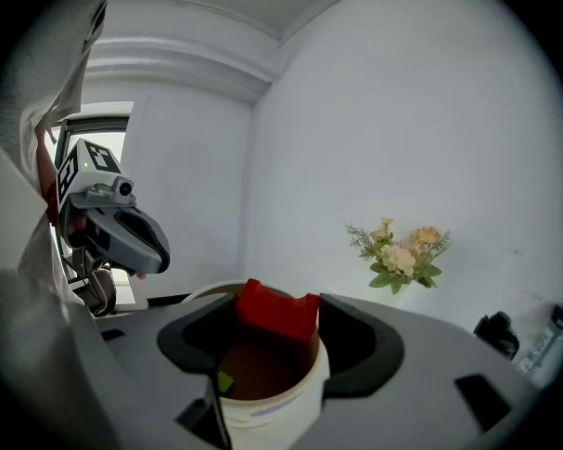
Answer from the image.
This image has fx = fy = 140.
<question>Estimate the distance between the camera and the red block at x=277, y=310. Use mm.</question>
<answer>95</answer>
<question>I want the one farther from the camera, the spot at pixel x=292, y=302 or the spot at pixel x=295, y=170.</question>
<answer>spot at pixel x=295, y=170</answer>
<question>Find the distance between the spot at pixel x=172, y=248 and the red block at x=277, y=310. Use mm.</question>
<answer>1343</answer>
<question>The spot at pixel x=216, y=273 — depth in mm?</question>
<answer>1300</answer>
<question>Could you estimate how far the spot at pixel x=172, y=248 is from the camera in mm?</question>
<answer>1033</answer>
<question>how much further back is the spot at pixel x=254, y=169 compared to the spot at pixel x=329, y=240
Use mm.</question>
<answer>522</answer>
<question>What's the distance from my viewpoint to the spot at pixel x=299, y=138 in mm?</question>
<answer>649</answer>
